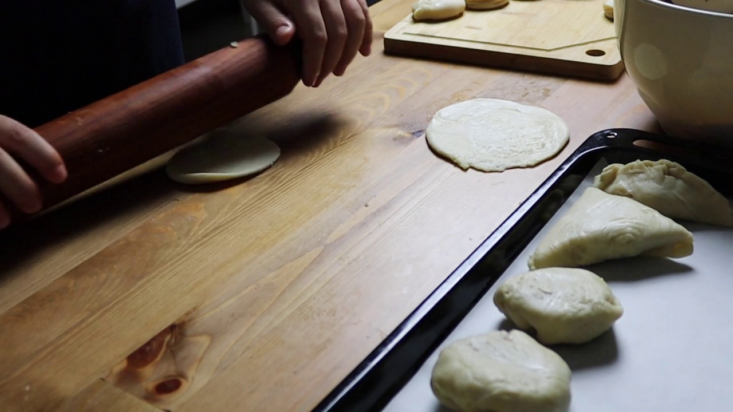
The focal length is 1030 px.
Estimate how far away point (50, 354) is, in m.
0.723
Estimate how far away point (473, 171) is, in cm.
88.6
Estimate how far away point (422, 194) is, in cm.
86.0
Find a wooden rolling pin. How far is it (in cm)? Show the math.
Position in the image: (165, 114)
Opposite edges: (5, 201), (298, 50)
Apparent span = √((298 - 5)² + (201 - 50)²) = 330 px
True span ≈ 28.0 cm
Depth = focal length · true span / apparent span = 1030 · 28.0 / 330 = 87.4 cm
